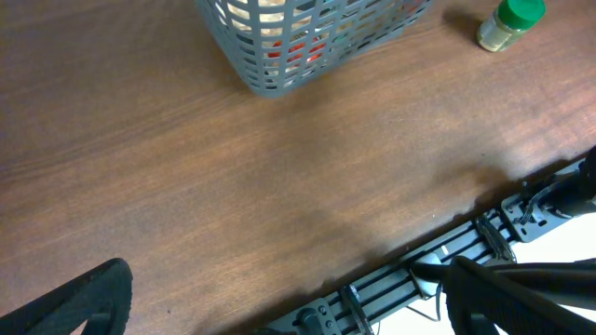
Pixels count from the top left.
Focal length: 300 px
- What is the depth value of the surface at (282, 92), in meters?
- Estimated at 0.495 m.
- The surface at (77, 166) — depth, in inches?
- It's about 17.4 in away.
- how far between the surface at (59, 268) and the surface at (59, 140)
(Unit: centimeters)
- I'd say 18.7 cm.
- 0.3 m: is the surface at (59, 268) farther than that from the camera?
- yes
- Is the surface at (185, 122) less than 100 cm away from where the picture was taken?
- yes
